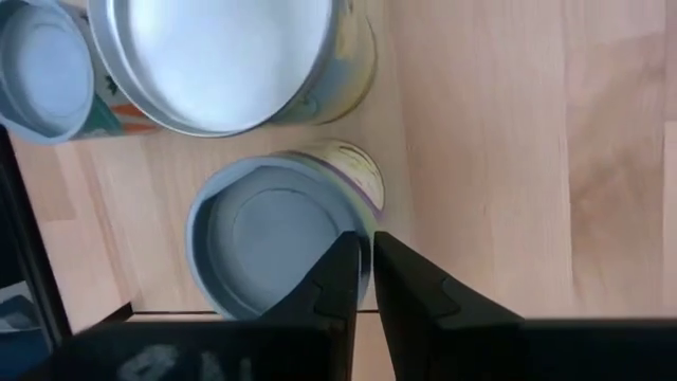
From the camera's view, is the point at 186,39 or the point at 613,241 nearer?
the point at 186,39

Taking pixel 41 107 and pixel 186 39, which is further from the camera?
pixel 41 107

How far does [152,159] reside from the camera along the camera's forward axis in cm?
21.0

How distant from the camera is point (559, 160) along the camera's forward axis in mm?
205

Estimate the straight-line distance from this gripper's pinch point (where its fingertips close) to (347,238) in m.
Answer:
0.017

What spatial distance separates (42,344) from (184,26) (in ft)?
1.292

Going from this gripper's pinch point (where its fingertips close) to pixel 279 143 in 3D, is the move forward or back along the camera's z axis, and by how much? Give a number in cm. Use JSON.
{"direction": "forward", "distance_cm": 8.2}

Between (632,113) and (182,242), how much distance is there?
28.0cm

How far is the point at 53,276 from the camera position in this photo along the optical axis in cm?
31.6

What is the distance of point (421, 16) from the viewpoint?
205 millimetres

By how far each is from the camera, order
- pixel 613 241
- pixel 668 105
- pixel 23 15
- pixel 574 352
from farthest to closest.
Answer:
pixel 613 241 > pixel 668 105 > pixel 23 15 > pixel 574 352

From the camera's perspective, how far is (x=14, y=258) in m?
0.317

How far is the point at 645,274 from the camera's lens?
0.208m

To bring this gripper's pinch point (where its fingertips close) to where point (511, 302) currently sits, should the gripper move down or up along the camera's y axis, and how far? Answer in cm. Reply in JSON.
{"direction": "down", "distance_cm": 5.7}

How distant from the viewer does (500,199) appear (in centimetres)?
21.7

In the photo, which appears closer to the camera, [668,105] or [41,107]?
[41,107]

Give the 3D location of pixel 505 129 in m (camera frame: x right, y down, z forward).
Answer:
(0.102, -0.037, 0.208)

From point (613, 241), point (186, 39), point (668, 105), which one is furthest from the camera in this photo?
point (613, 241)

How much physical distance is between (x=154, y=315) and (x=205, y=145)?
128 millimetres

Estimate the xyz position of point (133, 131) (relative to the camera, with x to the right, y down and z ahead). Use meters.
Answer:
(-0.113, -0.032, 0.186)

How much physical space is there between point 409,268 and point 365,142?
156 mm

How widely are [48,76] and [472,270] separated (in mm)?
258

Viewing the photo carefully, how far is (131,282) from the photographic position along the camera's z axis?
0.235 m

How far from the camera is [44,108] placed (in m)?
0.159

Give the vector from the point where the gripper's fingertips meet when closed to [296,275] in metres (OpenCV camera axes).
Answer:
(-0.025, 0.011, 0.008)

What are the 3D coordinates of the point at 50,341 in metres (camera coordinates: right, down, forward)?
(-0.276, 0.144, 0.322)

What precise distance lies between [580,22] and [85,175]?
0.368 meters
